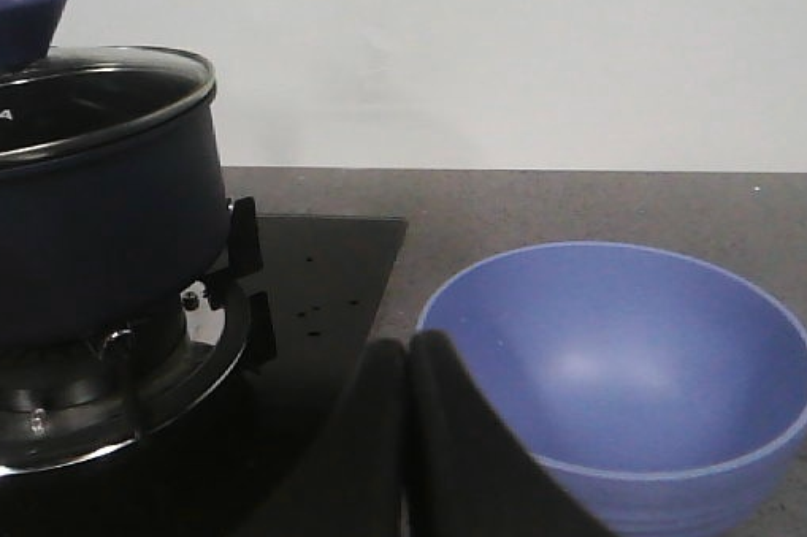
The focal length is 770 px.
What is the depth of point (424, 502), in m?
0.083
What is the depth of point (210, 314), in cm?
43.9
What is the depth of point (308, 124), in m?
0.649
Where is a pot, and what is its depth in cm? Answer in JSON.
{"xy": [49, 222], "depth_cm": 31.0}
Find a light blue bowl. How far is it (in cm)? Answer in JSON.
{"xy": [627, 379], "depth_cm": 36.4}
